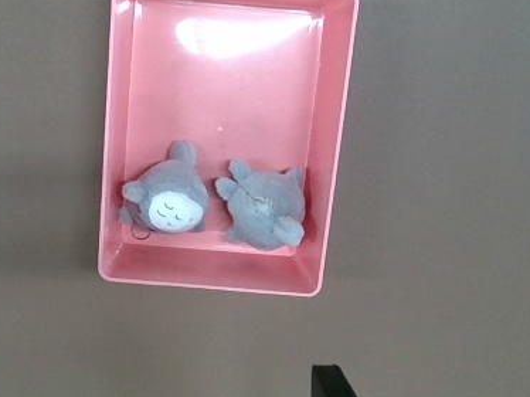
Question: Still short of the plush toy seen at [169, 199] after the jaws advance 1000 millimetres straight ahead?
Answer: no

